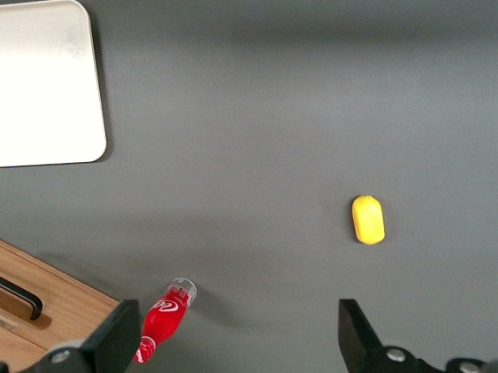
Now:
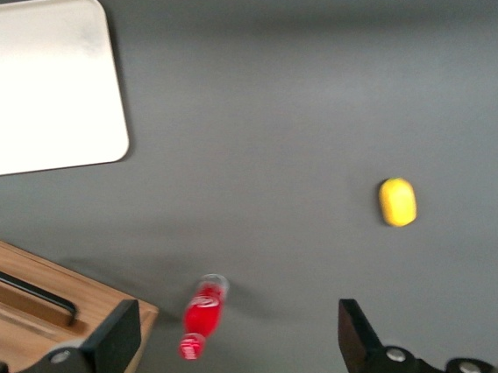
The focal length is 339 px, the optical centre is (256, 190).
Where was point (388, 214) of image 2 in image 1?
[358, 231]
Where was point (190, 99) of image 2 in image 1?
[167, 105]
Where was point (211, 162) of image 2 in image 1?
[185, 168]
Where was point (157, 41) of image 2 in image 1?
[138, 47]
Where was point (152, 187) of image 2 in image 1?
[127, 189]
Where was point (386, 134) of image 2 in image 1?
[360, 150]
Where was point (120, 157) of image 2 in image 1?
[98, 157]
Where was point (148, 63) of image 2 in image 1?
[129, 68]
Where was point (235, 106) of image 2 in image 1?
[211, 114]
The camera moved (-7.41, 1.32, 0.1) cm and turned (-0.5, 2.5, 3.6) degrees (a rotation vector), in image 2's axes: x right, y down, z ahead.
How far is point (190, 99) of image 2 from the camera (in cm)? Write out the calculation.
Match in image 1: (167, 105)
Lens distortion: small
Corrected for the turn = (167, 105) rotated by (0.5, -2.5, -3.6) degrees = (145, 107)
Disparity in x = 145 − 190 = -45 px
Pixels from centre = 145 − 256 = -111 px
Depth = (focal length × move right − pixels from centre × move ahead) ÷ disparity = (339 × (-7.41) − (-111) × 0.1) ÷ (-45) = (-2511.99 − (-11.1)) ÷ (-45) = -2500.89 ÷ (-45) = 55.6 cm
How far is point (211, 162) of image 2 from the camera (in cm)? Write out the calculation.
Match in image 1: (185, 168)
Lens distortion: small
Corrected for the turn = (185, 168) rotated by (0.5, -2.5, -3.6) degrees = (168, 170)
Disparity in x = 168 − 211 = -43 px
Pixels from centre = 168 − 256 = -88 px
Depth = (focal length × move right − pixels from centre × move ahead) ÷ disparity = (339 × (-7.41) − (-88) × 0.1) ÷ (-43) = (-2511.99 − (-8.8)) ÷ (-43) = -2503.19 ÷ (-43) = 58.2 cm
